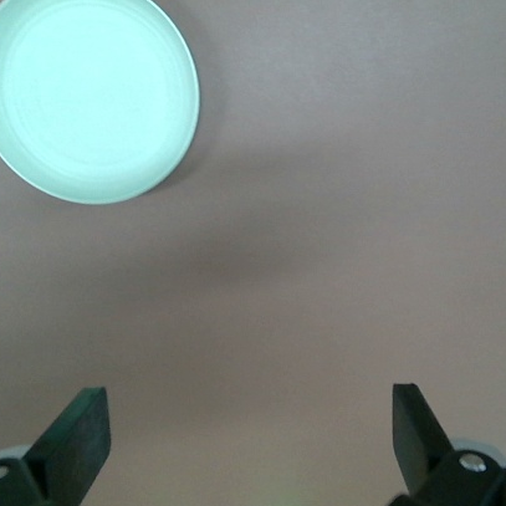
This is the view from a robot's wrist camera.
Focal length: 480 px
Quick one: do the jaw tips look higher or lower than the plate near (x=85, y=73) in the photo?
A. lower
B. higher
A.
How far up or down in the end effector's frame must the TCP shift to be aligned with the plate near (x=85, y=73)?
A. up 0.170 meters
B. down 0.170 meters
A.
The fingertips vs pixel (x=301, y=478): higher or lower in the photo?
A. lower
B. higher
B.
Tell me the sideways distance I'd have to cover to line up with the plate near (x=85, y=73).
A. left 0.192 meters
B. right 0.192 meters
A.
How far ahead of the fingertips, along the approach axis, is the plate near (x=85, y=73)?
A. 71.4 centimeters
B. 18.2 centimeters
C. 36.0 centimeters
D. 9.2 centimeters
C.
